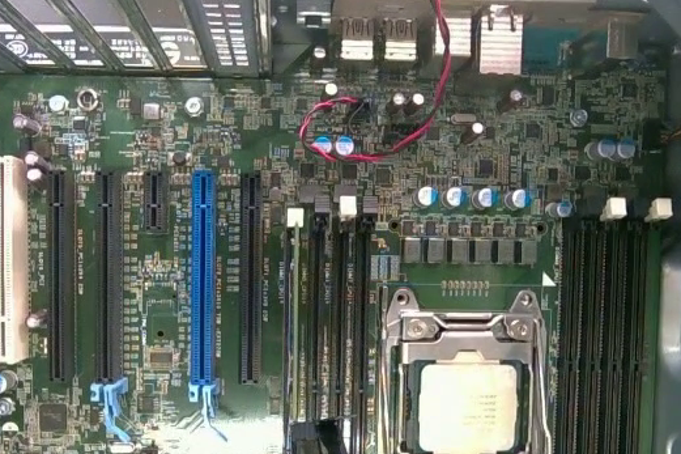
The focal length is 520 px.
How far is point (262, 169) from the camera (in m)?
0.227
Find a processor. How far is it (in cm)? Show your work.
Position in the image: (467, 406)
Edges: (418, 408), (518, 408)
Size in the image = 518 − 418 = 100 px
Physical size ≈ 4.5 cm
Depth = focal length × physical size / size in the image = 520 × 4.5 / 100 = 23.4 cm
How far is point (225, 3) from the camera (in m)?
0.158
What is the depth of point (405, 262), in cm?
22.9
